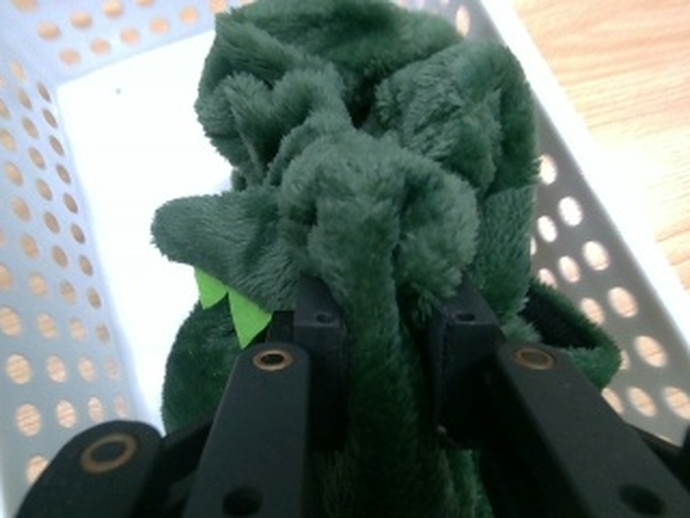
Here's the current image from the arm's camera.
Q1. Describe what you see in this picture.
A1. A black gripper is over a fuzzy dark green item with bright green pointed pieces, inside a white basket with holes on a light wooden-looking surface.

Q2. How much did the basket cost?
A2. Can't tell from the photo.

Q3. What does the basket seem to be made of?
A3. Plastic

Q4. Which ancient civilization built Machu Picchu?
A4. Machu Picchu was built by the Inca.

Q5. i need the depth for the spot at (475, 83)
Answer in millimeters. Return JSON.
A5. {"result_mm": 97}

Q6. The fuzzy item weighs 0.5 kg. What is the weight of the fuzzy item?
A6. 0.5 kg

